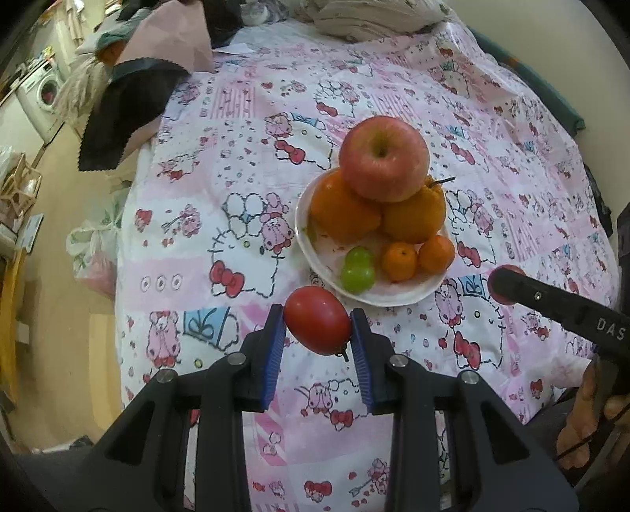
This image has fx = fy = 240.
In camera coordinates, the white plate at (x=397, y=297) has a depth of 24 centimeters.
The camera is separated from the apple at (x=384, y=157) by 19 centimeters.
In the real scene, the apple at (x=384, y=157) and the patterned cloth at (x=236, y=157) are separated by 22 centimeters, point to point.
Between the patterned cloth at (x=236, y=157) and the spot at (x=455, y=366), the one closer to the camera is the spot at (x=455, y=366).
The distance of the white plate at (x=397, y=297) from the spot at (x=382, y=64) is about 67 centimeters.
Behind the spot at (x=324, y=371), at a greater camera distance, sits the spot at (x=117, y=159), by 11 centimeters.
